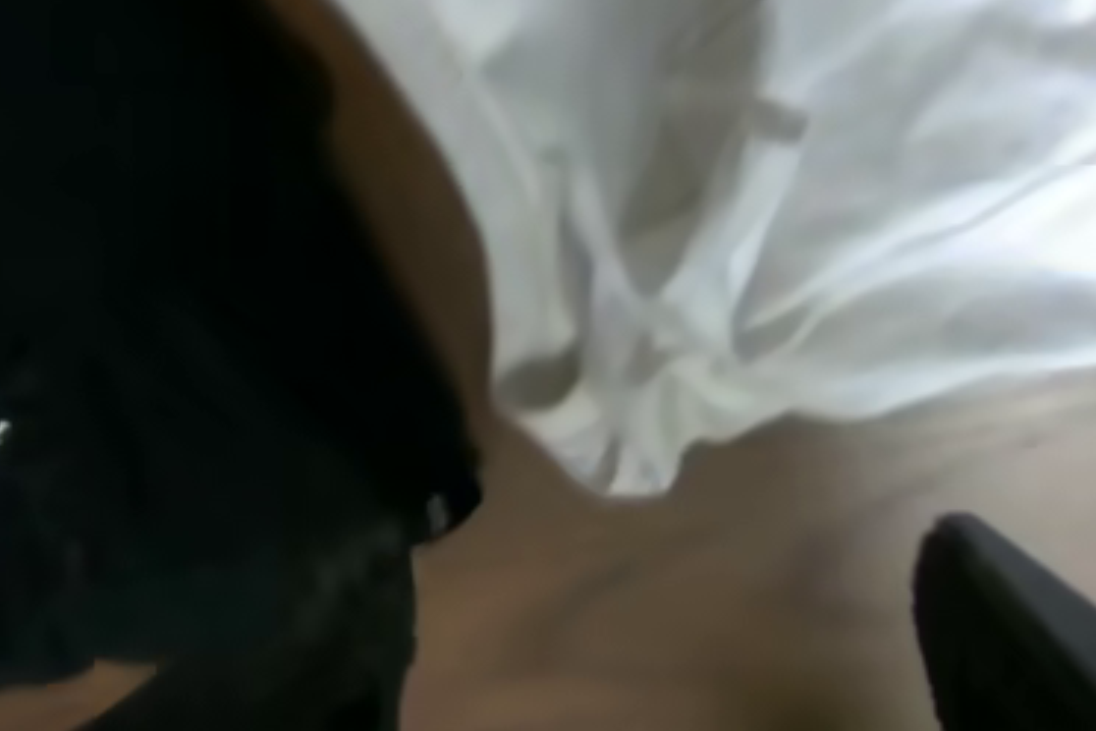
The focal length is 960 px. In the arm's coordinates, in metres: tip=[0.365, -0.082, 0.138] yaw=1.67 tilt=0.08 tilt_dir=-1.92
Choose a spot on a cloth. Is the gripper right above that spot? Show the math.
Cloth: at (92, 446)
Where the gripper would land: (706, 113)
Gap right in the image ≈ -0.139 m
Gap up in the image ≈ -0.069 m
Image right, in the arm's axes = (cos(yaw), sin(yaw)) = (cos(1.67), sin(1.67)) = (-0.099, 0.995)
Image up, in the arm's axes = (-sin(yaw), cos(yaw)) = (-0.995, -0.099)
Move = gap right × image right + gap up × image up = -0.139 × (-0.099, 0.995) + (-0.069) × (-0.995, -0.099) = (0.082, -0.131) m
New position = tip + move = (0.365, -0.082) + (0.082, -0.131) = (0.447, -0.213) m
Length of the move = √(0.082² + (-0.131)²) = 0.155 m
Lined up (within 0.02 m)? 0.155 ≥ 0.02, so no
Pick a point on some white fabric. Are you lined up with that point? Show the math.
White fabric: at (985, 42)
Where the gripper would land: (706, 113)
Gap right in the image ≈ 0.063 m
Gap up in the image ≈ 0.019 m
Image right, in the arm's axes = (cos(yaw), sin(yaw)) = (cos(1.67), sin(1.67)) = (-0.099, 0.995)
Image up, in the arm's axes = (-sin(yaw), cos(yaw)) = (-0.995, -0.099)
Move = gap right × image right + gap up × image up = 0.063 × (-0.099, 0.995) + 0.019 × (-0.995, -0.099) = (-0.025, 0.061) m
New position = tip + move = (0.365, -0.082) + (-0.025, 0.061) = (0.340, -0.021) m
Length of the move = √((-0.025)² + 0.061²) = 0.066 m
Lined up (within 0.02 m)? 0.066 ≥ 0.02, so no
